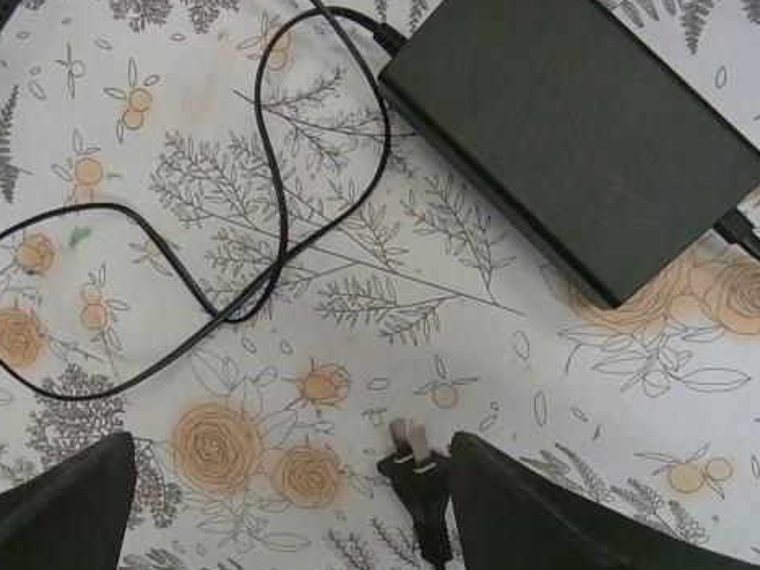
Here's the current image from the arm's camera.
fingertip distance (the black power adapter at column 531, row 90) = 13 cm
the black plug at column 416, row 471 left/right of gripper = right
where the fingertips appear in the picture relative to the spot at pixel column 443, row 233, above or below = below
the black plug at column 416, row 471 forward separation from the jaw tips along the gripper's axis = 4 cm
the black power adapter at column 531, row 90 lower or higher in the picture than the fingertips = higher
